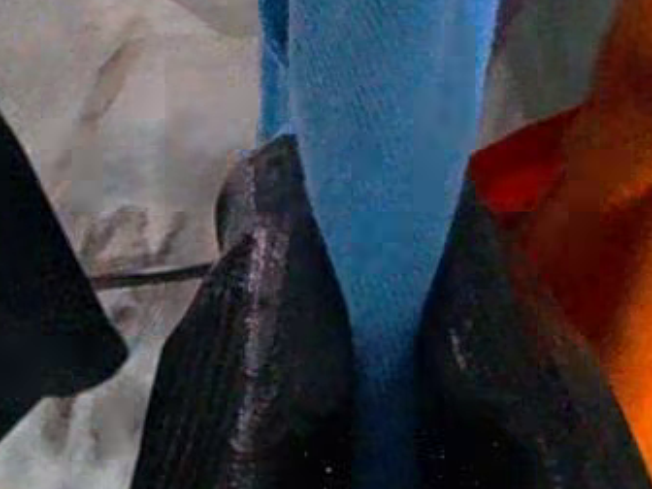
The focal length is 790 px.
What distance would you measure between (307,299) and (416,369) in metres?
0.012

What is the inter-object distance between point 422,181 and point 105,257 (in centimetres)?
85.5

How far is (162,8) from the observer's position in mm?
1076

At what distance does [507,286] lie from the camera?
6.5cm

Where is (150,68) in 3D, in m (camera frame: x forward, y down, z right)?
(1.019, -0.232, -0.233)

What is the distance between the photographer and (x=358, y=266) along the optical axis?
2.57 inches

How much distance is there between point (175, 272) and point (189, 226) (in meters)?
0.059

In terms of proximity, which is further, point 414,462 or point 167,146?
point 167,146

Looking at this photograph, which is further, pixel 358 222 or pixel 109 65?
pixel 109 65

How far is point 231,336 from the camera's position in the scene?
0.061 m

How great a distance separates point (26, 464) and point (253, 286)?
31.23 inches

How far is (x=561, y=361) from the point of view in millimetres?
63

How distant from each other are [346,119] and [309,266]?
12 millimetres

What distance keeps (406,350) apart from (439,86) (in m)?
0.022

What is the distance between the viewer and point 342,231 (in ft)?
0.213

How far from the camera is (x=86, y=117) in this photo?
0.980 m

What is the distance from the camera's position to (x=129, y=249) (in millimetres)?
881

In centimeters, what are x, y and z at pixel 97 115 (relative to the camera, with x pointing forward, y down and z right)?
(98.1, -16.4, -29.1)

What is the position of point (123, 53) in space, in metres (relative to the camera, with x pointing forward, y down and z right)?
(1.035, -0.258, -0.274)

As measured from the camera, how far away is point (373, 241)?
0.064 meters

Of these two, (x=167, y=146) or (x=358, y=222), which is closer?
(x=358, y=222)
